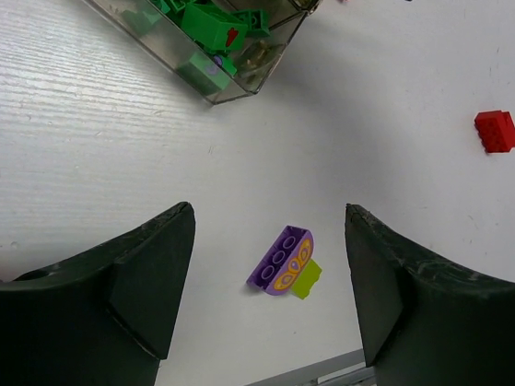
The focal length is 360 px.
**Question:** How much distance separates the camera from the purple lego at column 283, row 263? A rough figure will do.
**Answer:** 30cm

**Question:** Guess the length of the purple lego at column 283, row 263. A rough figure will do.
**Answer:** 6cm

